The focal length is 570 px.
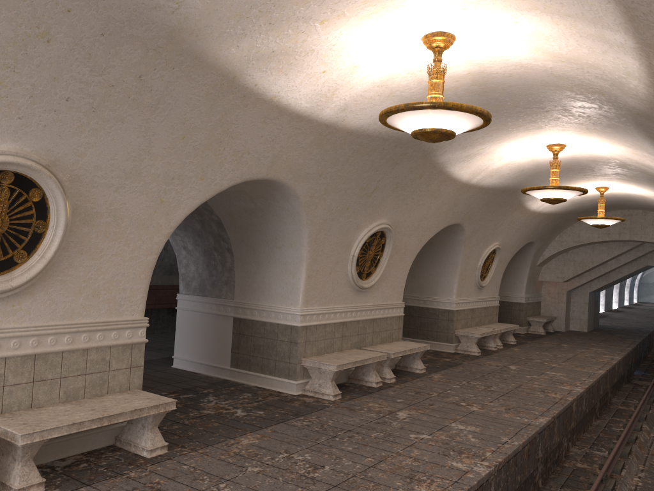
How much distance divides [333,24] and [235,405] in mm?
4816

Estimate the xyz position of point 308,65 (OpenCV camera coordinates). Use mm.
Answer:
(-178, -1697, 5347)

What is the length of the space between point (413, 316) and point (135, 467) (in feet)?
30.9

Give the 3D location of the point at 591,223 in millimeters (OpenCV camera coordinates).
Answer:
(6113, -509, 13078)

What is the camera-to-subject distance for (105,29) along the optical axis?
407 centimetres

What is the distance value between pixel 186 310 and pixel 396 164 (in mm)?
4186

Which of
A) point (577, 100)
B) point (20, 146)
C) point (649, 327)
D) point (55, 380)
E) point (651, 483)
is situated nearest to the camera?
point (20, 146)

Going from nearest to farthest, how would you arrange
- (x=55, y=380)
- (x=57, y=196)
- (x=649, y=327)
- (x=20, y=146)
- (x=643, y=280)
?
(x=20, y=146), (x=57, y=196), (x=55, y=380), (x=649, y=327), (x=643, y=280)

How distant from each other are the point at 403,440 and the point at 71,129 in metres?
4.56

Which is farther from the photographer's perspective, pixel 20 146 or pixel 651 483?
pixel 651 483

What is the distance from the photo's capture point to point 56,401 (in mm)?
5093

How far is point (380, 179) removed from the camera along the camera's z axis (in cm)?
833

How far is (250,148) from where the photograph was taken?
6.07 m

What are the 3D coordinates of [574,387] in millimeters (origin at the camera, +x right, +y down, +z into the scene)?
(4297, 2456, 9833)

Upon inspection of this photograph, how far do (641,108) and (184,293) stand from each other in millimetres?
7051

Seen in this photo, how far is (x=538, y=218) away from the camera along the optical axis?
49.4ft

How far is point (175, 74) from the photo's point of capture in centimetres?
476

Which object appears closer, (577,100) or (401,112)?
(401,112)

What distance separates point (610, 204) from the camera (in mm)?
15939

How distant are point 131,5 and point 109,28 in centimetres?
25

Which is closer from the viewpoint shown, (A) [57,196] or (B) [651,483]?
(A) [57,196]

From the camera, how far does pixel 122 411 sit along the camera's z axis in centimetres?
497

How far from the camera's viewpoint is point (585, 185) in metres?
12.9
